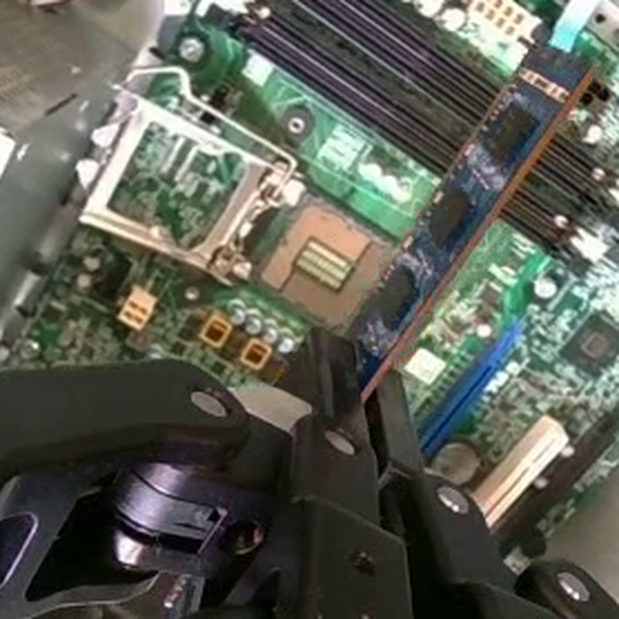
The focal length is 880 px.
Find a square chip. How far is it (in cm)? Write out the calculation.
Position in the image: (597, 344)
Opposite edges: (579, 368), (614, 324)
Size in the image = √((614 - 579)² + (368 - 324)²) = 56 px
Actual size ≈ 2.2 cm
Distance from the camera = focal length × actual size / size in the image = 880 × 2.2 / 56 = 34.6 cm
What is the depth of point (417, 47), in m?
0.295
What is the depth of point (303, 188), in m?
0.321
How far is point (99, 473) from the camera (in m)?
0.096
